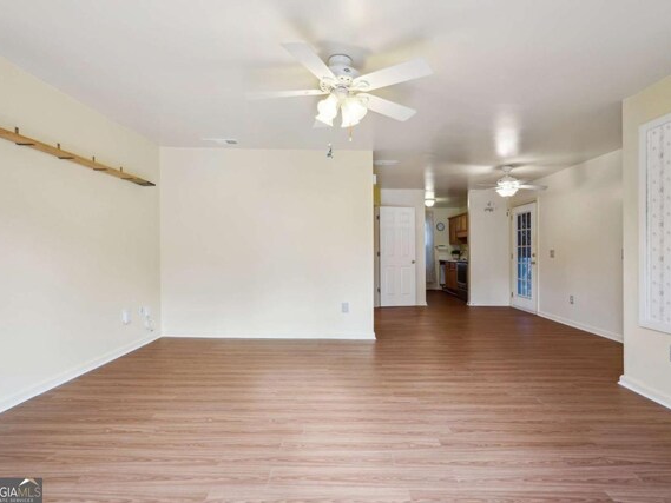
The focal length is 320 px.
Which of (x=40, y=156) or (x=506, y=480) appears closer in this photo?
(x=506, y=480)

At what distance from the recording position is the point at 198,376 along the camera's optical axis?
112 inches

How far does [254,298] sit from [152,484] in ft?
8.44

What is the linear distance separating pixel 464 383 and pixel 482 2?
259 centimetres

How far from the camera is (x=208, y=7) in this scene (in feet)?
5.42

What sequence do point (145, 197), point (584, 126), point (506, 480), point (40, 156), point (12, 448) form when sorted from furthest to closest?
point (145, 197), point (584, 126), point (40, 156), point (12, 448), point (506, 480)

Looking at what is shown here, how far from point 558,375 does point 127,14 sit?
3999 millimetres

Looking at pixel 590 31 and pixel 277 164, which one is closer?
pixel 590 31

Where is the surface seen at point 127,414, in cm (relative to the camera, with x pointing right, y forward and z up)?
(-139, 220, -109)

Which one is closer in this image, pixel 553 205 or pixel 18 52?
pixel 18 52

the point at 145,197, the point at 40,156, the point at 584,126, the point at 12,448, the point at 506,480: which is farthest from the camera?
the point at 145,197

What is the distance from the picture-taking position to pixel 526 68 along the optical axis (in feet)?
6.96

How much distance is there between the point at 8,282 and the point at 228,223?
2081 millimetres

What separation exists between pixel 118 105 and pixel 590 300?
5.82 meters

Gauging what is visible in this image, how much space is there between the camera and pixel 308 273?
160 inches

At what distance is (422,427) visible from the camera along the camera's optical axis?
6.54 ft

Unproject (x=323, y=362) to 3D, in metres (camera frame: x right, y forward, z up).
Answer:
(-0.11, 3.19, -1.10)

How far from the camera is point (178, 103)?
2.76 metres

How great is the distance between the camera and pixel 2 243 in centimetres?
223

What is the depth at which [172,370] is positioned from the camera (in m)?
2.99

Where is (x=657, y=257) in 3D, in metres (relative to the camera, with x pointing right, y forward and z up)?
(2.40, 2.33, -0.04)

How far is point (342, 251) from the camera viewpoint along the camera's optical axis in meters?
4.03

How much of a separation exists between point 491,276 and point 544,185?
198 centimetres
